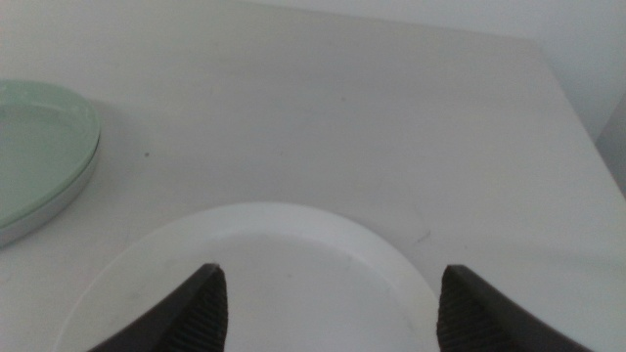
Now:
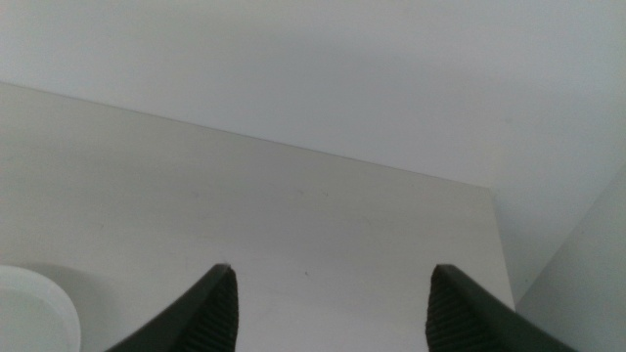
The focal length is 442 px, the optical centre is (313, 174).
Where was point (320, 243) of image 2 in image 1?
[356, 77]
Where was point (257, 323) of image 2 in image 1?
[294, 132]
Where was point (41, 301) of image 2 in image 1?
[49, 114]
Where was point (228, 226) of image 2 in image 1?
[252, 64]
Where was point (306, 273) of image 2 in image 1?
[344, 97]
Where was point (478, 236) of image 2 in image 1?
[532, 71]
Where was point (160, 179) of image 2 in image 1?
[175, 31]
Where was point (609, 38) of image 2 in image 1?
out of view
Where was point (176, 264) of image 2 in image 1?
[198, 89]
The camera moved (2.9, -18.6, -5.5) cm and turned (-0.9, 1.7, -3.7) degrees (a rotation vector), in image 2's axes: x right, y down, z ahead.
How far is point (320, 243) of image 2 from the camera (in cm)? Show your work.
Match in image 1: (356, 77)
Lens distortion: small
Corrected for the turn = (356, 77) rotated by (0.9, -1.7, 3.7) degrees = (349, 73)
Disparity in y = 73 − 243 = -170 px
Pixels from centre = 73 − 174 = -101 px
Depth = (focal length × move down − pixels from centre × move ahead) / disparity = (442 × (-18.6) − (-101) × (-5.5)) / (-170) = (-8221.2 − 555.5) / (-170) = -8776.7 / (-170) = 51.6 cm
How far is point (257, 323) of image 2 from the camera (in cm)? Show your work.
Match in image 1: (294, 132)
Lens distortion: small
Corrected for the turn = (294, 132) rotated by (0.9, -1.7, 3.7) degrees = (284, 123)
Disparity in y = 123 − 323 = -200 px
Pixels from centre = 123 − 174 = -51 px
Depth = (focal length × move down − pixels from centre × move ahead) / disparity = (442 × (-18.6) − (-51) × (-5.5)) / (-200) = (-8221.2 − 280.5) / (-200) = -8501.7 / (-200) = 42.5 cm
